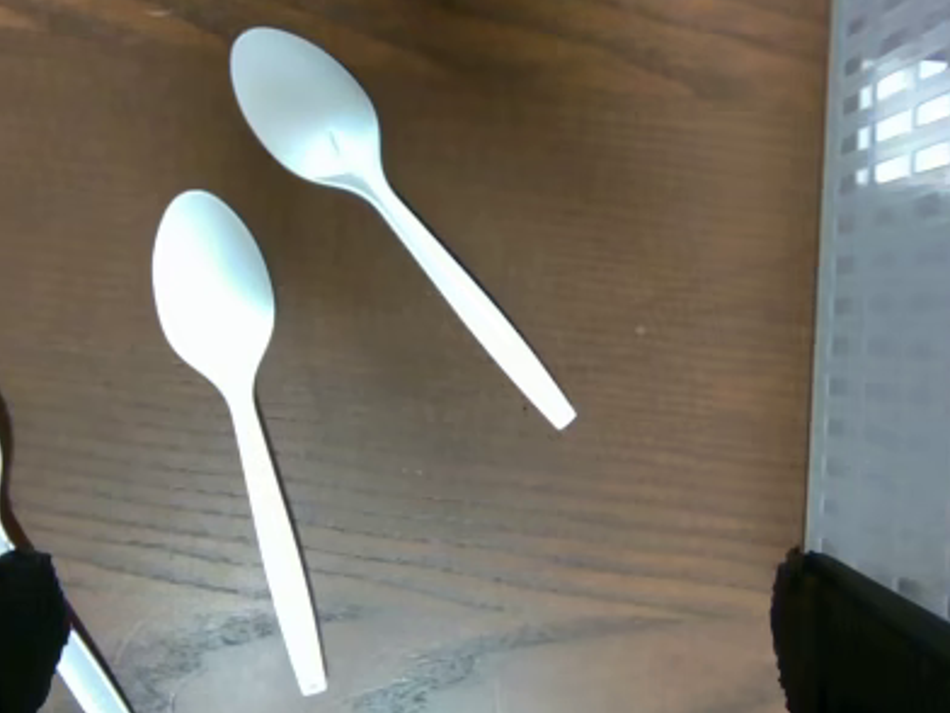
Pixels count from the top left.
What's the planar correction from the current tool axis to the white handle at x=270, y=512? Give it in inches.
You'd move 1.8 inches to the left and 3.9 inches down.
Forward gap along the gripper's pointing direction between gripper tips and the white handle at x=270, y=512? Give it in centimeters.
Looks like 13.3 centimeters.
